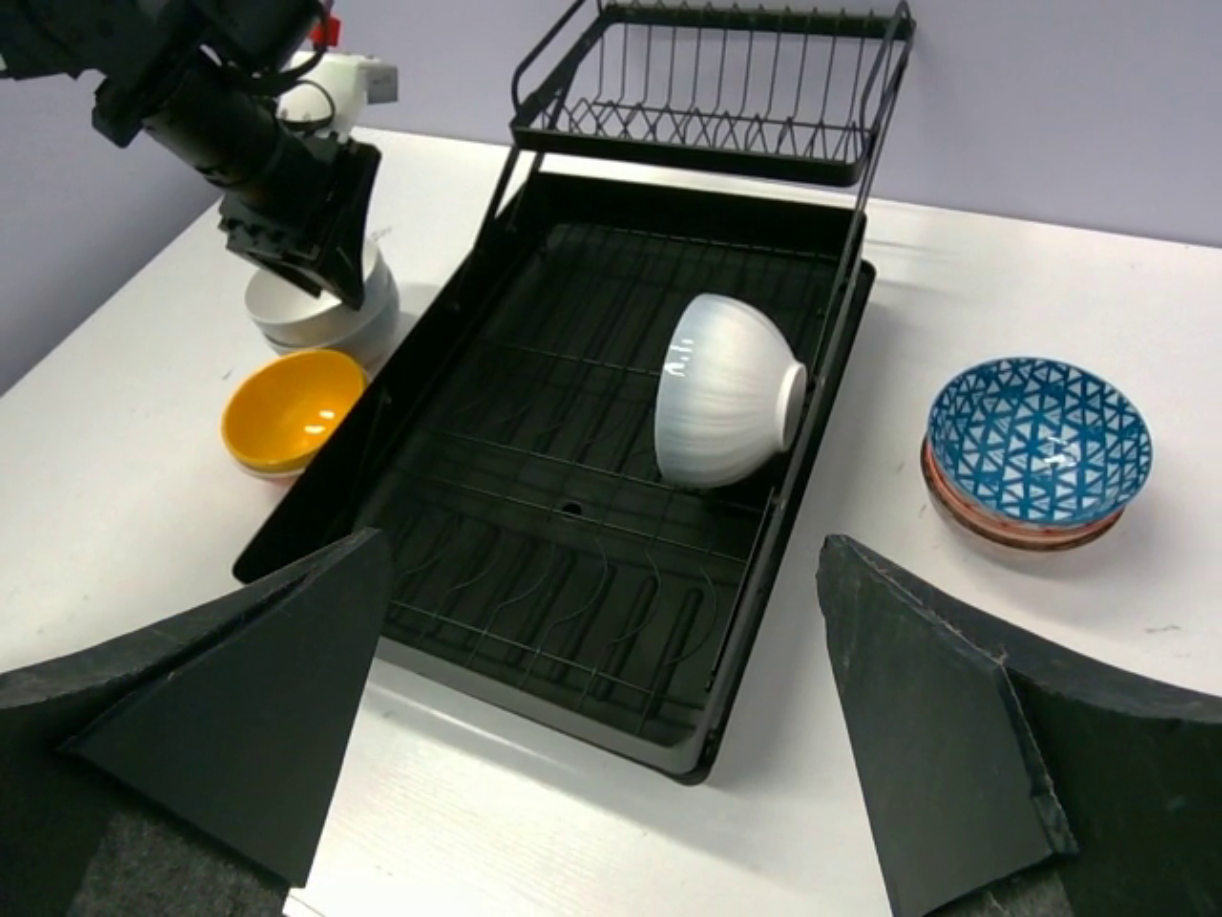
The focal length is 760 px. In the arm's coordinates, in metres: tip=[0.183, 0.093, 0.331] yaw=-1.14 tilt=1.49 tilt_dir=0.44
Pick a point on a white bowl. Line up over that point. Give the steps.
White bowl: at (732, 392)
Where the gripper would land: (715, 832)
Gap right in the image: about 0.031 m
Gap up in the image: about 0.198 m
Image right, in the arm's axes = (cos(yaw), sin(yaw)) = (cos(-1.14), sin(-1.14)) = (0.418, -0.909)
Image up, in the arm's axes = (-sin(yaw), cos(yaw)) = (0.909, 0.418)
Move = gap right * image right + gap up * image up = 0.031 * (0.418, -0.909) + 0.198 * (0.909, 0.418) = (0.193, 0.055) m
Goal = tip + move = (0.183, 0.093) + (0.193, 0.055) = (0.376, 0.148) m
Length of the move = sqrt(0.193^2 + 0.055^2) = 0.201 m
Lined up before the move (within 0.02 m)? 0.201 >= 0.02, so no
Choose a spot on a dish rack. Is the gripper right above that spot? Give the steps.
Dish rack: at (583, 593)
Where the gripper would land: (715, 832)
Gap right in the image: about -0.075 m
Gap up in the image: about 0.139 m
Image right, in the arm's axes = (cos(yaw), sin(yaw)) = (cos(-1.14), sin(-1.14)) = (0.418, -0.909)
Image up, in the arm's axes = (-sin(yaw), cos(yaw)) = (0.909, 0.418)
Move = gap right * image right + gap up * image up = -0.075 * (0.418, -0.909) + 0.139 * (0.909, 0.418) = (0.095, 0.126) m
Goal = tip + move = (0.183, 0.093) + (0.095, 0.126) = (0.278, 0.219) m
Length of the move = sqrt(0.095^2 + 0.126^2) = 0.158 m
Lined up (within 0.02 m)? 0.158 >= 0.02, so no
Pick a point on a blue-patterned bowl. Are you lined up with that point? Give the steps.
Blue-patterned bowl: at (1037, 440)
Where the gripper would land: (715, 832)
Gap right in the image: about 0.221 m
Gap up in the image: about 0.215 m
Image right, in the arm's axes = (cos(yaw), sin(yaw)) = (cos(-1.14), sin(-1.14)) = (0.418, -0.909)
Image up, in the arm's axes = (-sin(yaw), cos(yaw)) = (0.909, 0.418)
Move = gap right * image right + gap up * image up = 0.221 * (0.418, -0.909) + 0.215 * (0.909, 0.418) = (0.288, -0.111) m
Goal = tip + move = (0.183, 0.093) + (0.288, -0.111) = (0.471, -0.018) m
Length of the move = sqrt(0.288^2 + (-0.111)^2) = 0.309 m
Lined up (within 0.02 m)? 0.309 >= 0.02, so no
